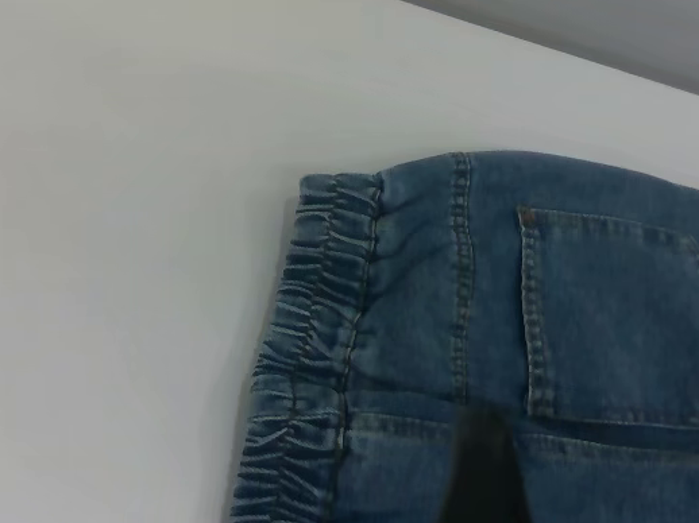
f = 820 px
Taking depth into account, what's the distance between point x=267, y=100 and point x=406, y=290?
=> 13.4 cm
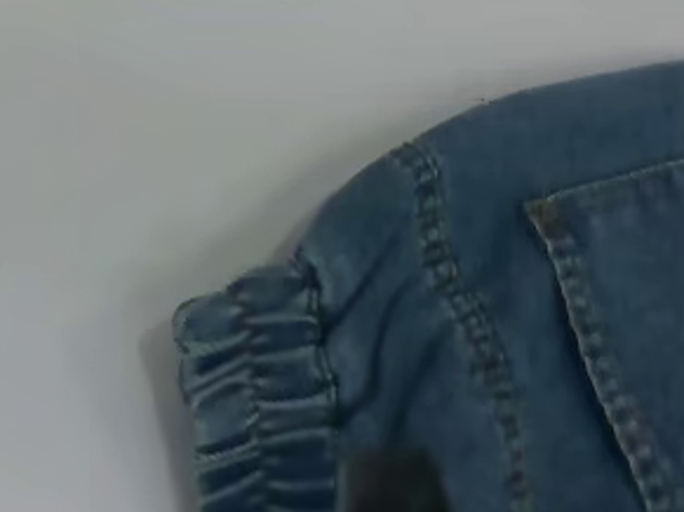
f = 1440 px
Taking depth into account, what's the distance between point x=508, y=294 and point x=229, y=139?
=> 9.3 cm
